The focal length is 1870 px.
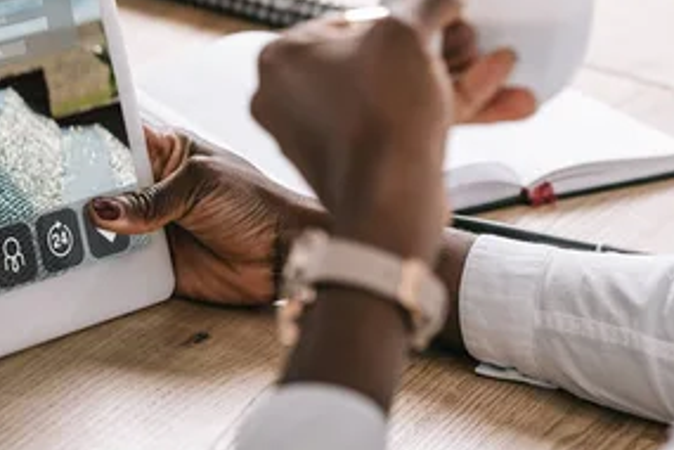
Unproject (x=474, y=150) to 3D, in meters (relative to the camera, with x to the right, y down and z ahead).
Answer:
(0.10, -0.05, 1.32)

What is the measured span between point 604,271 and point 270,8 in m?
0.51

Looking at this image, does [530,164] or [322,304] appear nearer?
[322,304]

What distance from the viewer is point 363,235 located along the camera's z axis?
0.82 meters

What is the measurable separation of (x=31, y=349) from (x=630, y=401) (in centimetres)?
35

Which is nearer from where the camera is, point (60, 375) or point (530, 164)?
point (60, 375)

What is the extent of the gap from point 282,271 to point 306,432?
0.38 meters

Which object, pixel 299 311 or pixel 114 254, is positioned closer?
pixel 299 311

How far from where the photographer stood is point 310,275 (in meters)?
0.83

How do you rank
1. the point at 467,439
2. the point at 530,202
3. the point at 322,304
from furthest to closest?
the point at 530,202, the point at 467,439, the point at 322,304

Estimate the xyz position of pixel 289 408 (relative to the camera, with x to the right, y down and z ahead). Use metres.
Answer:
(-0.02, 0.08, 0.80)

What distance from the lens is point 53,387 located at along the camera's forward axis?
1.06 m

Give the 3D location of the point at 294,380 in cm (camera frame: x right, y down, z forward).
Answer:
(-2, 7, 82)

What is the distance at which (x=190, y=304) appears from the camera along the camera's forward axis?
1162mm

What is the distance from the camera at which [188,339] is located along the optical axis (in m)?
1.12

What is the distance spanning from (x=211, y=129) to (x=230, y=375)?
0.27 metres

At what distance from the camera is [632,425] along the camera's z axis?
3.57ft

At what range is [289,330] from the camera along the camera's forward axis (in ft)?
2.79

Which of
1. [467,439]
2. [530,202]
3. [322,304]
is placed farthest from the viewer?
[530,202]

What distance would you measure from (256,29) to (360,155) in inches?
28.7

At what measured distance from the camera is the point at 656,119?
145 cm

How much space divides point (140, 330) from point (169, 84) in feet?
0.99

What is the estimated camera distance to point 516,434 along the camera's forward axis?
3.46ft
